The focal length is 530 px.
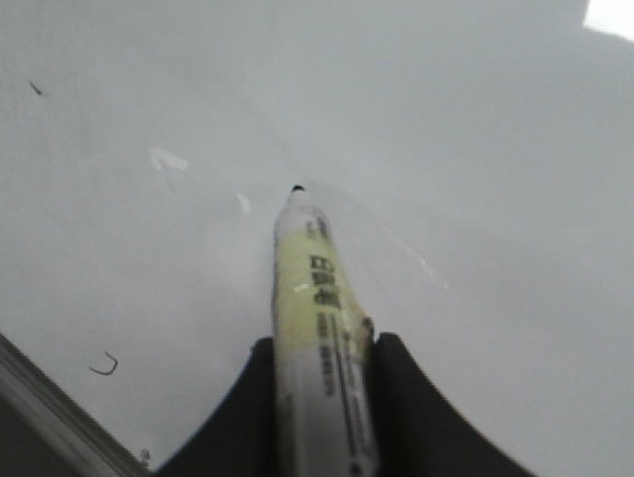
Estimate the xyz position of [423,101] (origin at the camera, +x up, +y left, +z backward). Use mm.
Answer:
(43, -33, -168)

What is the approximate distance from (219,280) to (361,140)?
71 millimetres

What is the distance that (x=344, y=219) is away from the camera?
17.7cm

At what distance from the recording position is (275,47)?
0.619ft

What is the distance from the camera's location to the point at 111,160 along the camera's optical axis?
0.213 metres

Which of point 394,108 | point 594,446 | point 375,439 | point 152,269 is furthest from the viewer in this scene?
point 152,269

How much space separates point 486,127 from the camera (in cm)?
16.0

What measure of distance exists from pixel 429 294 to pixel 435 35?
0.265 ft

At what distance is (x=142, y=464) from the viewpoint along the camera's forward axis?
0.658 ft

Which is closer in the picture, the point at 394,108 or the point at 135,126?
the point at 394,108

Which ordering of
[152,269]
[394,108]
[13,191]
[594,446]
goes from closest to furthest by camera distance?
[594,446] → [394,108] → [152,269] → [13,191]

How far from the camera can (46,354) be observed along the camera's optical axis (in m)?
0.221

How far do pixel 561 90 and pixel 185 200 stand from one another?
131mm

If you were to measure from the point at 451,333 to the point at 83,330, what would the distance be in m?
0.142

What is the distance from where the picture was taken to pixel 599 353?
0.147m

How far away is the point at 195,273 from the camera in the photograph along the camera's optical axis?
197mm

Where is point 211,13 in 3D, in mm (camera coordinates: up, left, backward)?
(83, 39, -199)

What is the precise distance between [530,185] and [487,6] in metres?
0.056

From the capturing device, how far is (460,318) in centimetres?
16.1

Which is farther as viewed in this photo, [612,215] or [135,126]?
[135,126]

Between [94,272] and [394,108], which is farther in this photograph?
[94,272]

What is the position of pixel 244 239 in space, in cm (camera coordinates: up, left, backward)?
(0.0, 2.6, -19.0)

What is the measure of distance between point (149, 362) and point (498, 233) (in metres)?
0.133
